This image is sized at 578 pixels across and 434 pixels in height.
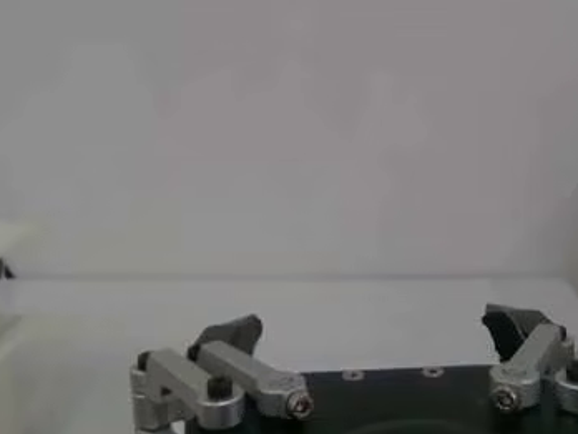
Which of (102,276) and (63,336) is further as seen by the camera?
(102,276)

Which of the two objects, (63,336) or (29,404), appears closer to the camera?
(29,404)

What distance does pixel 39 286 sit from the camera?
2.412 ft

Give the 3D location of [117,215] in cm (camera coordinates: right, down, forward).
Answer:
(-22.1, -0.3, 73.7)

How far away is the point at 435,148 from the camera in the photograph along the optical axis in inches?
25.97

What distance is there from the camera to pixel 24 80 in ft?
2.246

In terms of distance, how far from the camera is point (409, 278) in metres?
0.715

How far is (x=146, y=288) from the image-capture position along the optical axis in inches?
28.55

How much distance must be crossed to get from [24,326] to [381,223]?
0.443 meters

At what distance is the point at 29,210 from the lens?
0.747 metres

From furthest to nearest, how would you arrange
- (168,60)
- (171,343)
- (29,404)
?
(168,60)
(171,343)
(29,404)

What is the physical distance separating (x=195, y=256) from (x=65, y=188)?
0.608ft

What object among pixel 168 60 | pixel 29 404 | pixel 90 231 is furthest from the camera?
pixel 90 231

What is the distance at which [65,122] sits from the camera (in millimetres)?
700

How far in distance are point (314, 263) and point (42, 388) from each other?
0.342m

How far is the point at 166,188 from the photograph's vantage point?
2.353 ft

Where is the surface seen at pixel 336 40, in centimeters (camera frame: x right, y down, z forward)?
(5.6, -20.6, 63.0)

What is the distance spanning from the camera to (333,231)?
2.336ft

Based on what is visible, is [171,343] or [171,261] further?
[171,261]

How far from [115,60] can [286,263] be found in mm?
327

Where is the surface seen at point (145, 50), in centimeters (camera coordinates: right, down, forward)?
(-16.9, -19.7, 66.1)

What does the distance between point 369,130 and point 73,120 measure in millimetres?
365

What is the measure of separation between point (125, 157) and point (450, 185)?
41.1cm
